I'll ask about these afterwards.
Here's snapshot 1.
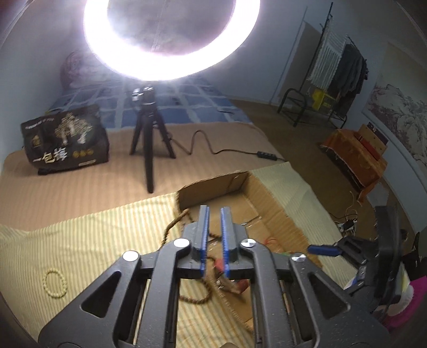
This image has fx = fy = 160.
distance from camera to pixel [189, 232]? 0.092 m
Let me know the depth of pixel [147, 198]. 0.310 m
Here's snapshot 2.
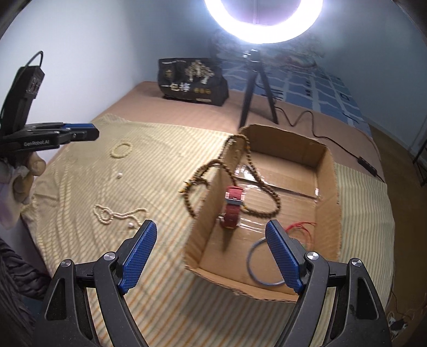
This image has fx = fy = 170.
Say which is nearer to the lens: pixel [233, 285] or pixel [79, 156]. pixel [233, 285]
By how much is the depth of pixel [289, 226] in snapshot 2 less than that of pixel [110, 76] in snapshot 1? 0.492 m
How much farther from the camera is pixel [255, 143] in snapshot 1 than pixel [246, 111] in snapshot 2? 0.181 m
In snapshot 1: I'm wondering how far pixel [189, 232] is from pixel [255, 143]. 0.500 m
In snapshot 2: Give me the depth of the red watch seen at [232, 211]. 0.195 m
